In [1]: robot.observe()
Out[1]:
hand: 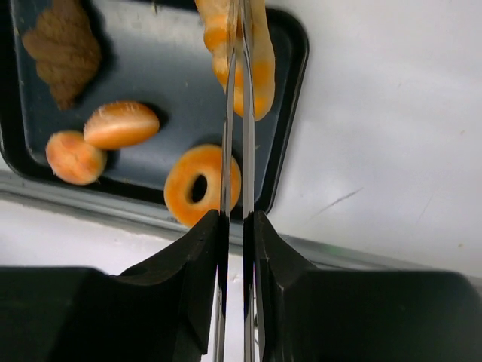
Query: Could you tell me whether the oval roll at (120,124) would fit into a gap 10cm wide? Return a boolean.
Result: true
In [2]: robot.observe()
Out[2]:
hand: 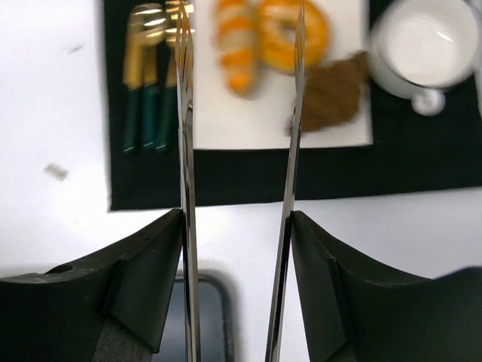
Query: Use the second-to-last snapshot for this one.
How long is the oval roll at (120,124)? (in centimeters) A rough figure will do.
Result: 8
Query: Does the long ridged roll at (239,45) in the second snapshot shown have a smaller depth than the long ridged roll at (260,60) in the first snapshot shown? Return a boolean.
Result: false
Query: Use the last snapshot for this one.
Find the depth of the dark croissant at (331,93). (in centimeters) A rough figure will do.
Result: 32
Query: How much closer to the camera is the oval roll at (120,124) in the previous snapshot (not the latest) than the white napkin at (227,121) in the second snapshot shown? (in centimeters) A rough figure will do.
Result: 5
